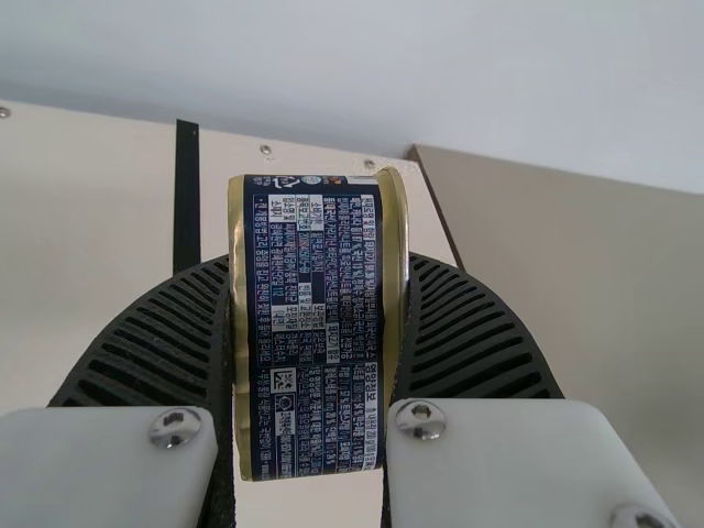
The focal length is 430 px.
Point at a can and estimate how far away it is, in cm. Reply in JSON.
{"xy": [319, 242], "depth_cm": 10.7}
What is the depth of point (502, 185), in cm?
68.9
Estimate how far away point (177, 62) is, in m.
0.47
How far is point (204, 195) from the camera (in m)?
0.45
